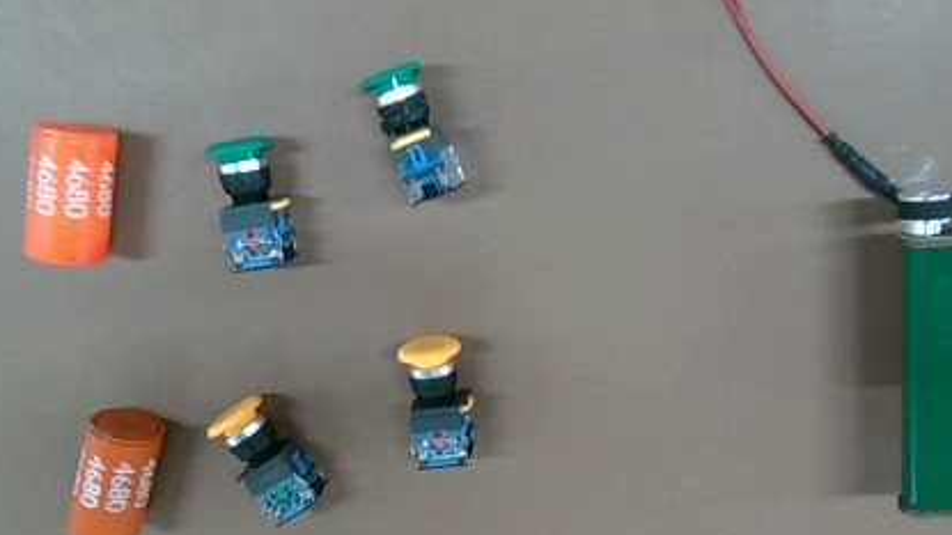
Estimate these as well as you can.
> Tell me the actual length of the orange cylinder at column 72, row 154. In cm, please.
8.3 cm
